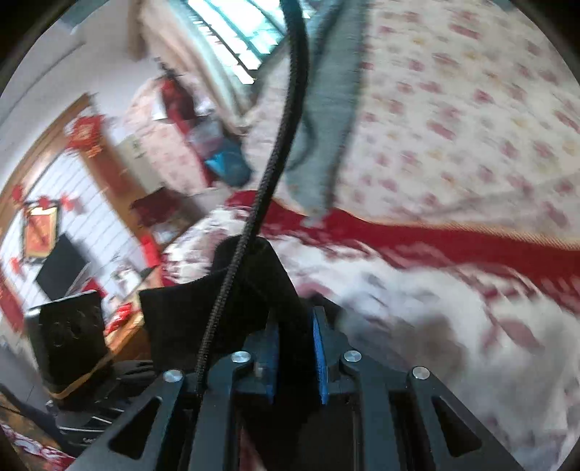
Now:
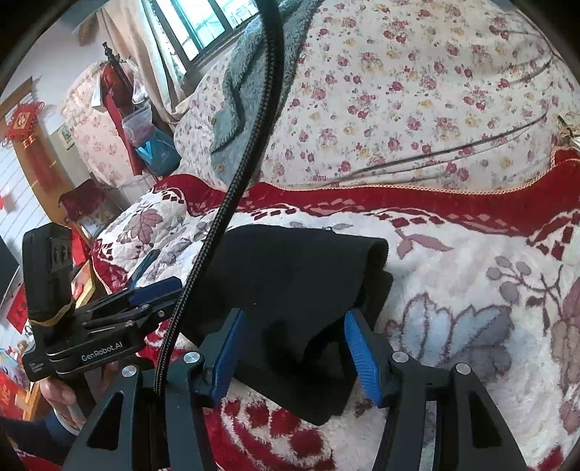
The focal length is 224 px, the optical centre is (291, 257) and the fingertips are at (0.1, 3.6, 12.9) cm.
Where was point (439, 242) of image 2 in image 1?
[531, 334]
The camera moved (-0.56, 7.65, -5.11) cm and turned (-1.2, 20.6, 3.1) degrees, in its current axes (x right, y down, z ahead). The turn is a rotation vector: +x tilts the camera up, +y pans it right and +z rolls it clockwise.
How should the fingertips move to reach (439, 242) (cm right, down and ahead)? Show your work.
Same point in image 1: (531, 334)
Lens distortion: too large to triangulate
Depth by eye ≈ 23.5 cm
Right of the camera ≈ 18.5 cm
Down from the camera ≈ -1.8 cm
From the fingertips = (right, down, depth) - fingertips = (18.5, -1.8, 23.5) - (0.1, 3.6, 12.9) = (18.4, -5.4, 10.6) cm
If I closed now, would that point be between the fingertips? no
